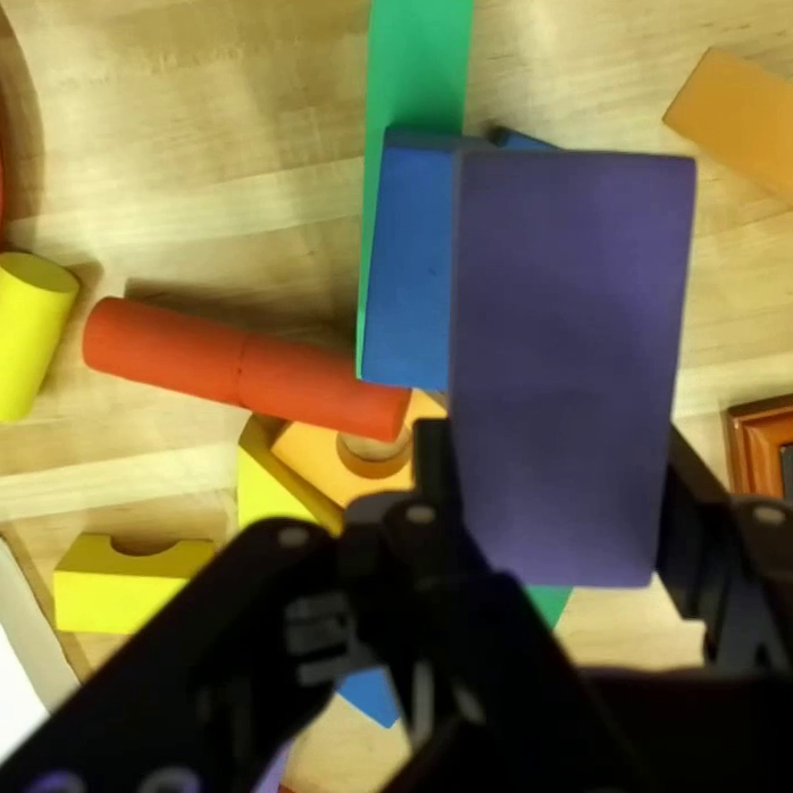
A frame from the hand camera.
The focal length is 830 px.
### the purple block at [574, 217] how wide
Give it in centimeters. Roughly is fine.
about 4 cm

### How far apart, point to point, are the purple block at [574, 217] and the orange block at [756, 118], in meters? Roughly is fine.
about 0.27 m

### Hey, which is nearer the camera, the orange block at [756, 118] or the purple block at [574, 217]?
the purple block

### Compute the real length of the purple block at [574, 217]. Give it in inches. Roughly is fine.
about 3 in

